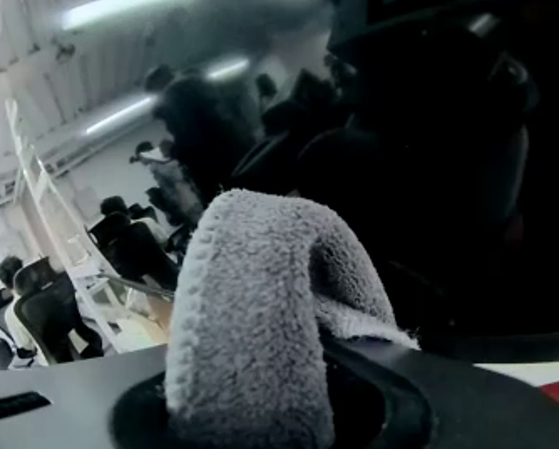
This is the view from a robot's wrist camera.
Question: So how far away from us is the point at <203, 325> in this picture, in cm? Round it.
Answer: 6

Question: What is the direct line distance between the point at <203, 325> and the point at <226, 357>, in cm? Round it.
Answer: 1

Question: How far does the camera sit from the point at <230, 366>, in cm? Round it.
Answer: 6

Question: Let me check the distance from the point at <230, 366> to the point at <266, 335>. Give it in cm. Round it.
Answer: 1

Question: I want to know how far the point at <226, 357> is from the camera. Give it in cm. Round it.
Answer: 6

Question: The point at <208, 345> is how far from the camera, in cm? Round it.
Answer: 6

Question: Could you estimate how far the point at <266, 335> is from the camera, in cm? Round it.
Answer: 6

